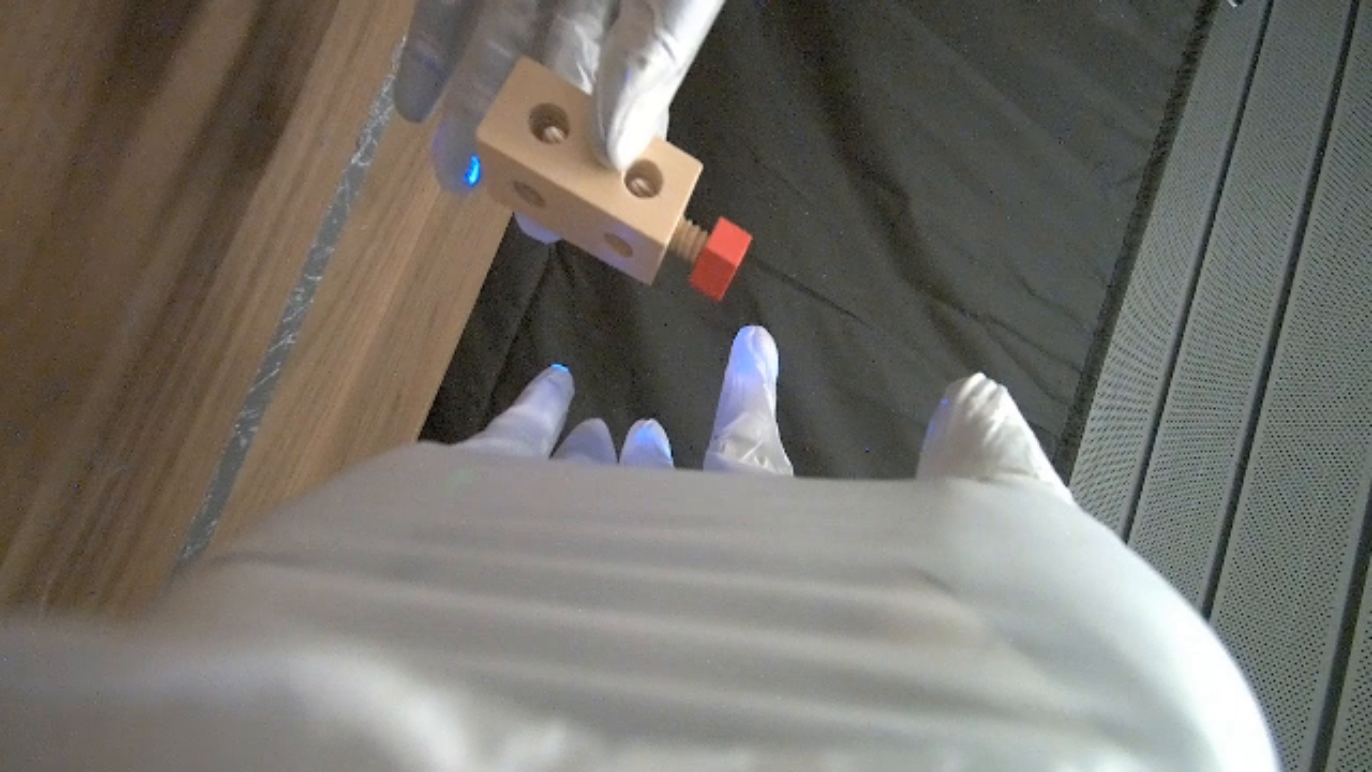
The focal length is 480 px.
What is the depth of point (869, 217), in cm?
63.9
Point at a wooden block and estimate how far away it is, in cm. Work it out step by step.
Pixel: (560, 179)
Edges: (486, 114), (675, 224)
Span in the image = √((675 − 486)² + (224 − 114)²) = 219 px
Actual span ≈ 6.1 cm
Depth = focal length × actual span ÷ span in the image = 480 × 6.1 ÷ 219 = 13.4 cm
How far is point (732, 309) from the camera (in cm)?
59.4
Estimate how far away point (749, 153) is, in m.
0.60
